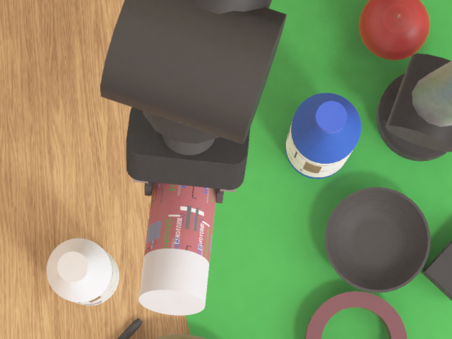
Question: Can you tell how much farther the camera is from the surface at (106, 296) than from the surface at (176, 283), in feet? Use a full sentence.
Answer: Compared with the surface at (176, 283), the surface at (106, 296) is farther from the lens by 0.9 feet.

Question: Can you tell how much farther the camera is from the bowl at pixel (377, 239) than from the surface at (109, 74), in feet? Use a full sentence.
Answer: Compared with the surface at (109, 74), the bowl at pixel (377, 239) is farther from the lens by 1.6 feet.

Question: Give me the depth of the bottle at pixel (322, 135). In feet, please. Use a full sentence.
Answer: The range from the camera to the bottle at pixel (322, 135) is 4.7 feet.

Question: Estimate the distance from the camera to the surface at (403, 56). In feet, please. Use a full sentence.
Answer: Along the camera's viewing axis, the surface at (403, 56) is 5.2 feet out.

